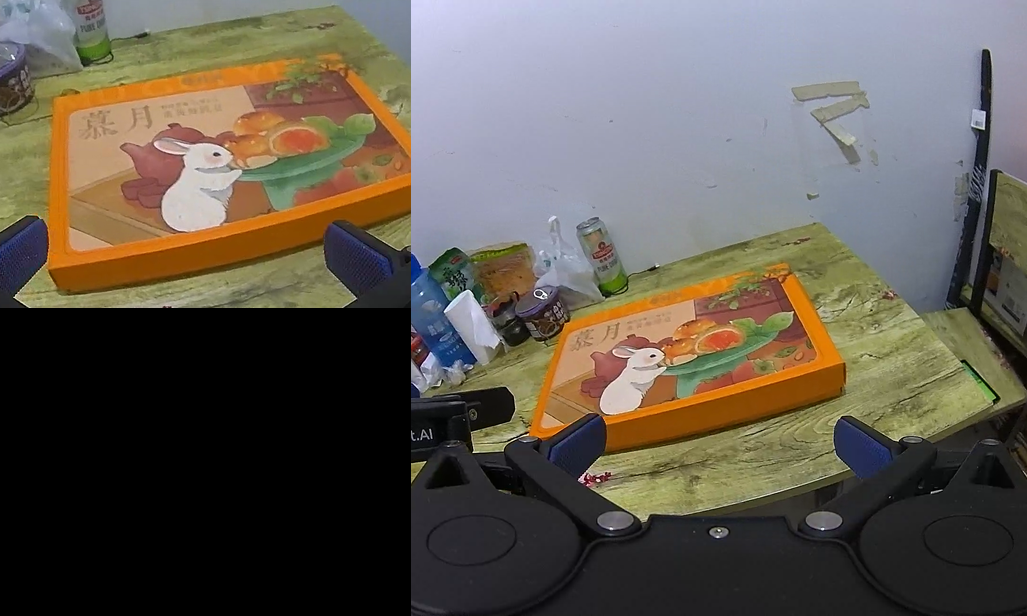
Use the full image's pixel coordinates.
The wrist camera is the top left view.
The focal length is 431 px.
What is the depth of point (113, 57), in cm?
71.2
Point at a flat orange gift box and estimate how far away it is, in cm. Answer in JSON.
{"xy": [231, 163], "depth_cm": 42.9}
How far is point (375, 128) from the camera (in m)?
0.447
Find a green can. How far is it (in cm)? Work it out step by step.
Position in the image: (88, 11)
Edge pixels: (67, 15), (104, 8)
Span in pixels = √((104 − 67)² + (15 − 8)²) = 38 px
Physical span ≈ 5.9 cm
Distance from the camera = focal length × physical span / span in pixels = 431 × 5.9 / 38 = 66.9 cm
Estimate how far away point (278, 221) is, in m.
0.366
